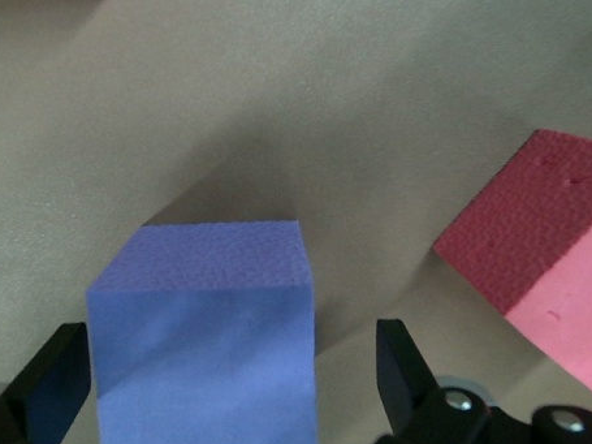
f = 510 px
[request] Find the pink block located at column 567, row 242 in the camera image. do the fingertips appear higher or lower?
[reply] lower
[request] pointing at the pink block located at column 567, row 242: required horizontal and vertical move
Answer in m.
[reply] 0.092 meters right / 0.037 meters up
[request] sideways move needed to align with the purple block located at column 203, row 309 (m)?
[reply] 0.006 meters left
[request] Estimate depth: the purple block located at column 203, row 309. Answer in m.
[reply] 0.131 meters
